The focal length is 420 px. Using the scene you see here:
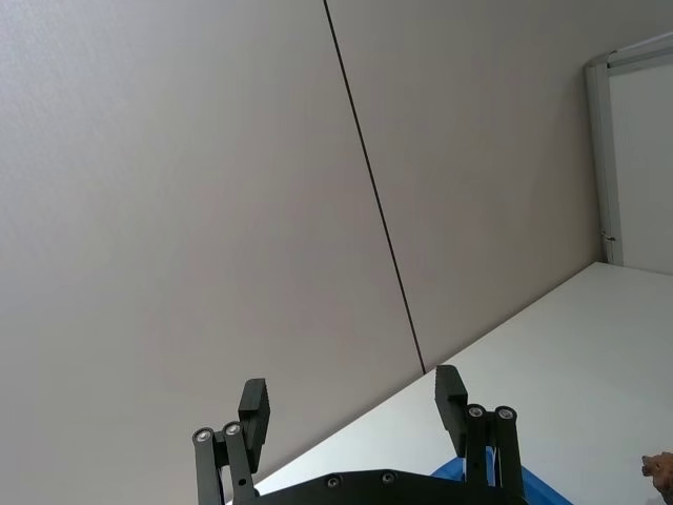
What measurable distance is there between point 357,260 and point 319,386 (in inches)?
6.69

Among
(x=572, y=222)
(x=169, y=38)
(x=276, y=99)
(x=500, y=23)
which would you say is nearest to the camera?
(x=169, y=38)

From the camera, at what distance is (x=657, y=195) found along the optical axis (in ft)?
2.079

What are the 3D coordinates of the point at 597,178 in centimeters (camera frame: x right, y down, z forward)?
(45.2, -11.8, 71.5)

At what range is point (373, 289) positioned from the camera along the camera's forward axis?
555 mm

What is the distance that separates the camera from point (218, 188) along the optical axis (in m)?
0.445

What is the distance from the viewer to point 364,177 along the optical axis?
0.527 m

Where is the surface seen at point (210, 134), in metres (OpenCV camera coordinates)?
(-0.134, -0.118, 0.434)

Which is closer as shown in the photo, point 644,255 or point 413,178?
point 413,178

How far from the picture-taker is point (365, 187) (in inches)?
20.85

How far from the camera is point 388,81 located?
0.523m

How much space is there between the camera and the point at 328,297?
0.524 metres

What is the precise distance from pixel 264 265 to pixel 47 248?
210 millimetres

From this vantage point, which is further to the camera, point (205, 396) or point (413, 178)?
point (413, 178)

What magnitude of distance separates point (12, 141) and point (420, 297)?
494 millimetres

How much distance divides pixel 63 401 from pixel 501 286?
600 millimetres

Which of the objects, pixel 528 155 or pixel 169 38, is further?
pixel 528 155

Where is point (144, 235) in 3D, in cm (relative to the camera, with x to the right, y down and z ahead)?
(-19.5, -1.1, 41.6)

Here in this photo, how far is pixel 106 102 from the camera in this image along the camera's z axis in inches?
15.20

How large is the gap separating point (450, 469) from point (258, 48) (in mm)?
459

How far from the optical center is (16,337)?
14.74 inches

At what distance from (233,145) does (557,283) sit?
1.982ft

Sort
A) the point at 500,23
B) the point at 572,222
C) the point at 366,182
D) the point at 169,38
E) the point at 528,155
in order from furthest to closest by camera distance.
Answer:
the point at 572,222 > the point at 528,155 > the point at 500,23 > the point at 366,182 > the point at 169,38
